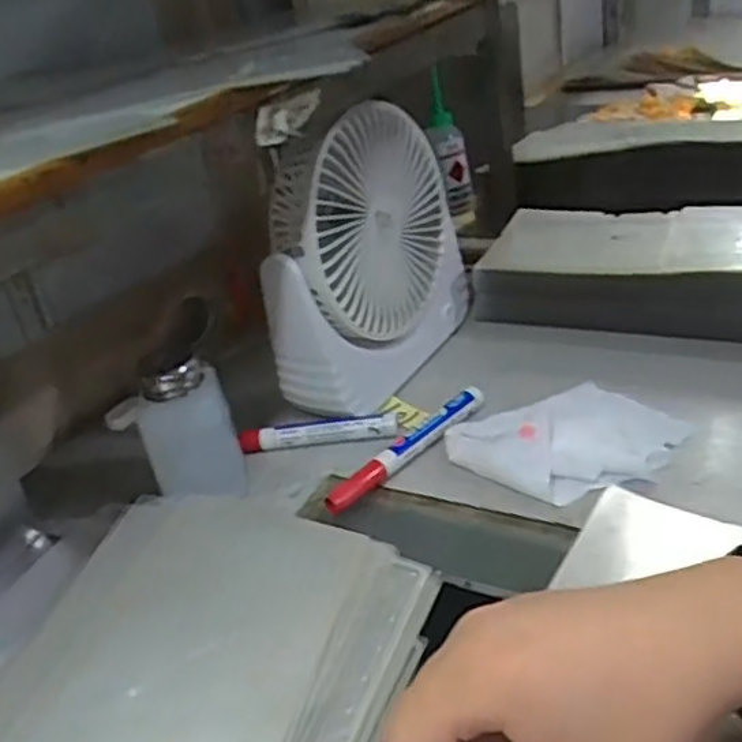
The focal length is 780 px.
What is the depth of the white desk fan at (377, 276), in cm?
57.2
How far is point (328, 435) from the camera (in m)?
0.535
